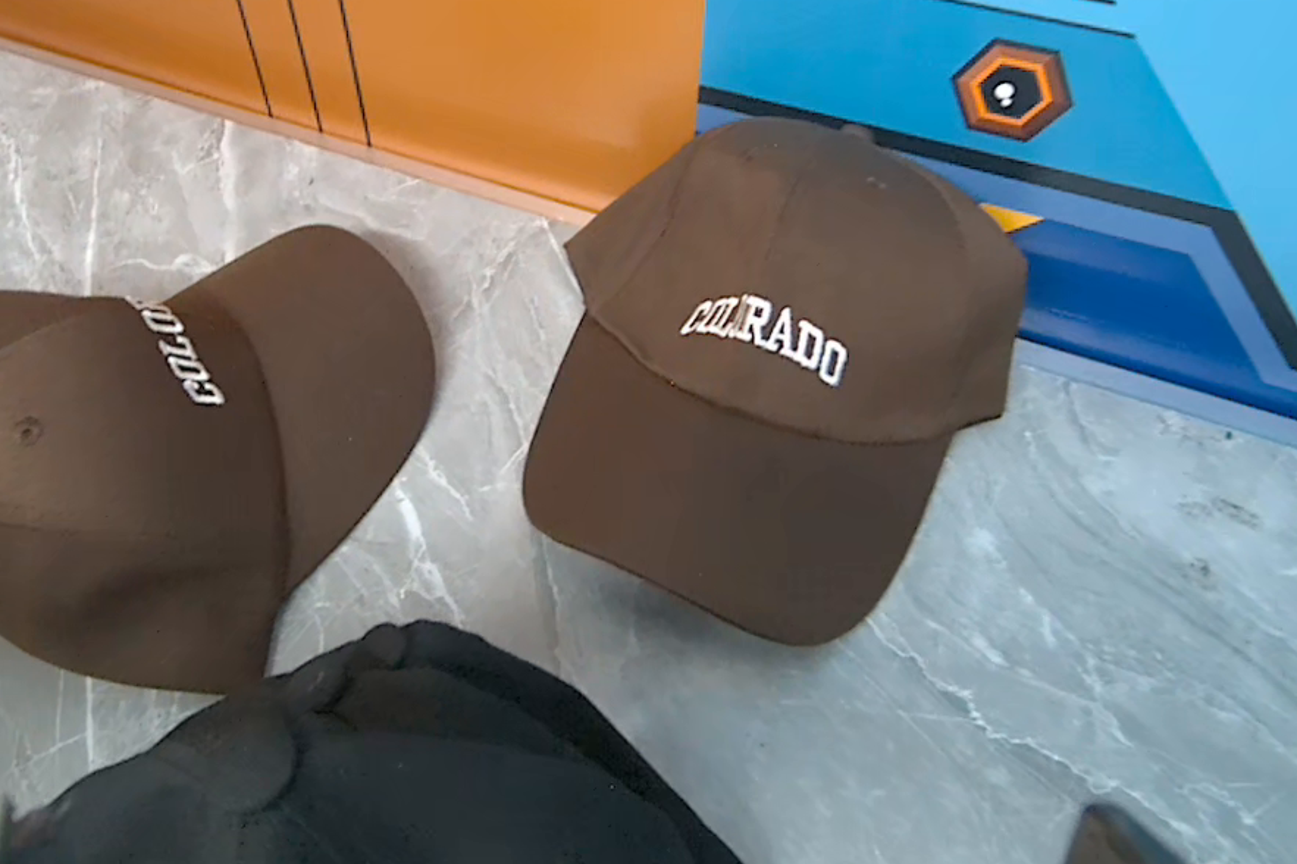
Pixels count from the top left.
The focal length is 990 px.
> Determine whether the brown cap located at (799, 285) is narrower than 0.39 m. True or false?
true
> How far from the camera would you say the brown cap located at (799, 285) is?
I'd estimate 0.386 m.
